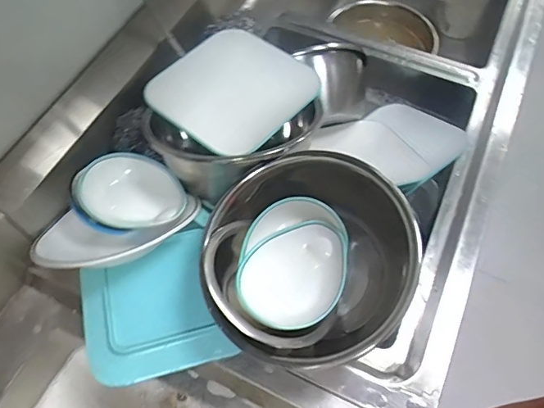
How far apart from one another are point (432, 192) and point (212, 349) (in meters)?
0.466

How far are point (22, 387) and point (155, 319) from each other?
0.198m

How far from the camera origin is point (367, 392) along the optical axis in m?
0.566

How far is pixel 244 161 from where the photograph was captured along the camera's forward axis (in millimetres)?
583

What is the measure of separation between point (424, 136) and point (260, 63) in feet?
1.057

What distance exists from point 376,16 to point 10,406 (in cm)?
105.8

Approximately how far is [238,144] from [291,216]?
0.288m

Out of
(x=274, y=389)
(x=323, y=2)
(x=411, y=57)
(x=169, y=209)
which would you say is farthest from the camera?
(x=323, y=2)

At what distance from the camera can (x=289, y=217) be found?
1.928 ft

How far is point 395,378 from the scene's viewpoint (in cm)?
57.8

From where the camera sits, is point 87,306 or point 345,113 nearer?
point 87,306

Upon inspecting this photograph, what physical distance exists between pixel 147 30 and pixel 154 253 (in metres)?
0.395

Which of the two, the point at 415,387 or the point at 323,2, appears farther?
the point at 323,2

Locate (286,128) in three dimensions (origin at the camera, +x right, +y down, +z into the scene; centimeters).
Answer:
(2.2, -11.6, 70.3)

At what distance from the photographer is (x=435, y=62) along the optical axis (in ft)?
2.784

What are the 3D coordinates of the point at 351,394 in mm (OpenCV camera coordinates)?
(97, 233, 562)

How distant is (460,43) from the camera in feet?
4.138

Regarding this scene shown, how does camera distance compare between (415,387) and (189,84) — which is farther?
(189,84)

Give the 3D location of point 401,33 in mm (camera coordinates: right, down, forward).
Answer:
(321, -424, 1136)

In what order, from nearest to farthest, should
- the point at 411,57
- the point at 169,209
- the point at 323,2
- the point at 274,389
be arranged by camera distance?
the point at 274,389 → the point at 169,209 → the point at 411,57 → the point at 323,2

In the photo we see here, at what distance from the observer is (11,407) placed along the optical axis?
58.6 cm

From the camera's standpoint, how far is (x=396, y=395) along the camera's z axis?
566 millimetres

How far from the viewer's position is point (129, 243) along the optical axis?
0.640 m
